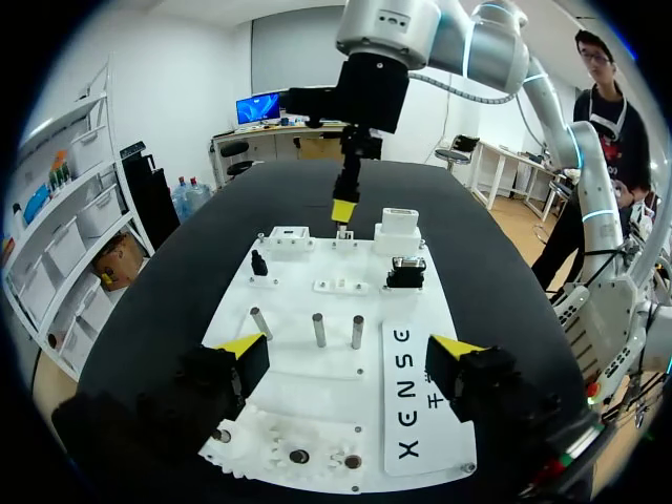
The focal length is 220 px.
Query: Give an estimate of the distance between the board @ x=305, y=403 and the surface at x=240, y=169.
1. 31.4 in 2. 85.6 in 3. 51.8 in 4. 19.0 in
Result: 2. 85.6 in
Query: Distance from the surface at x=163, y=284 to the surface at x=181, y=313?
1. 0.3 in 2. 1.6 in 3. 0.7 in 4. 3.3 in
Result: 4. 3.3 in
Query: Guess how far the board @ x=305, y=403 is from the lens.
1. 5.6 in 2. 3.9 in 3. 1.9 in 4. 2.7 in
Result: 1. 5.6 in
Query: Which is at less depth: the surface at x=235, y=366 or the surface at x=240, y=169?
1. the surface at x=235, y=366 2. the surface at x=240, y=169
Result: 1. the surface at x=235, y=366
